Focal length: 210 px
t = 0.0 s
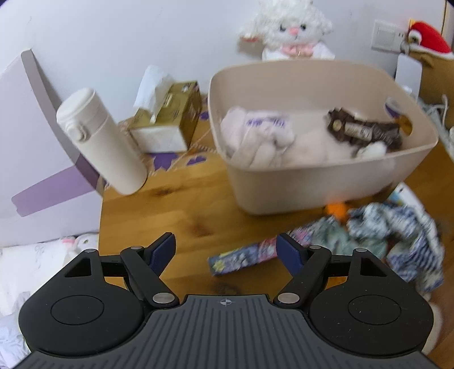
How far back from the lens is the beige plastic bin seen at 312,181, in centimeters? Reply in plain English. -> The camera is 19.4cm from the beige plastic bin seen at 312,181.
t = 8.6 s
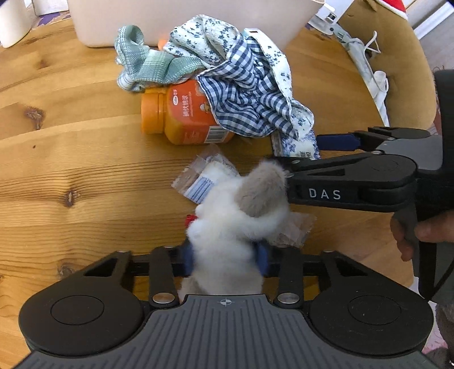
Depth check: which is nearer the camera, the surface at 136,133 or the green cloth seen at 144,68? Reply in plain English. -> That's the green cloth seen at 144,68.
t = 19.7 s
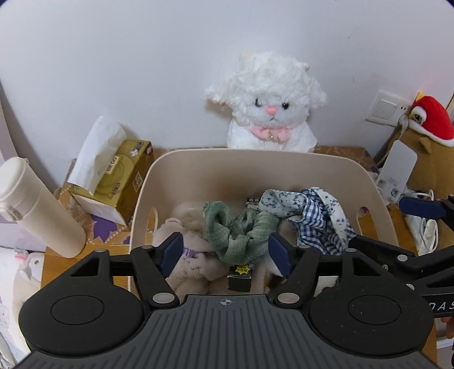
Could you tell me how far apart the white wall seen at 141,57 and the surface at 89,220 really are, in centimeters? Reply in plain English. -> Close to 28.6cm.
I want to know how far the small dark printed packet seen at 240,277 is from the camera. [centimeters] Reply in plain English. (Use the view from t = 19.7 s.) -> 19.3cm or so.
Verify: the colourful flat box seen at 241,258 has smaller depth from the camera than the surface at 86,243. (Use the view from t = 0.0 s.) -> Yes
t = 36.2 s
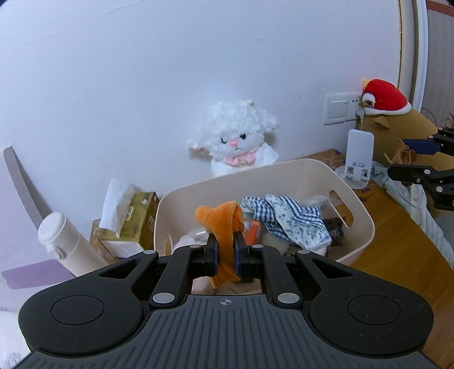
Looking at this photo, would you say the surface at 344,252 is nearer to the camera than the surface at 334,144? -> Yes
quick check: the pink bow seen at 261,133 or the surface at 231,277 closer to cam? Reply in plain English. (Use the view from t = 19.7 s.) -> That would be the surface at 231,277.
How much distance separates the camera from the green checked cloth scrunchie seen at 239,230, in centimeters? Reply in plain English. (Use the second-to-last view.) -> I'd estimate 22.9cm.
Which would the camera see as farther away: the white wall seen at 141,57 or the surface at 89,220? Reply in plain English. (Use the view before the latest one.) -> It would be the surface at 89,220.
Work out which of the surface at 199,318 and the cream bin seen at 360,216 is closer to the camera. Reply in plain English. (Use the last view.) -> Looks like the surface at 199,318.
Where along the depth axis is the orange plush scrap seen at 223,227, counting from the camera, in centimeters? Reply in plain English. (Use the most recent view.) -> It's about 12.2cm away.
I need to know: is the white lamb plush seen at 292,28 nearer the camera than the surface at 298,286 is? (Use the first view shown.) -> No
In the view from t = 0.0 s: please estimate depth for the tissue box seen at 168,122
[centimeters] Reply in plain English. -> Looks like 31.7cm.
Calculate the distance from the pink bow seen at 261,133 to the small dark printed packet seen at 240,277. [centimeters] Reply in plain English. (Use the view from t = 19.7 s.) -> roughly 19.0cm
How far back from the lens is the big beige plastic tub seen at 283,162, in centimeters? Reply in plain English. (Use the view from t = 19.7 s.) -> It's roughly 27.9cm from the lens.
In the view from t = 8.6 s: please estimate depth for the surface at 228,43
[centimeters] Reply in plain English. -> 12.1cm, roughly.
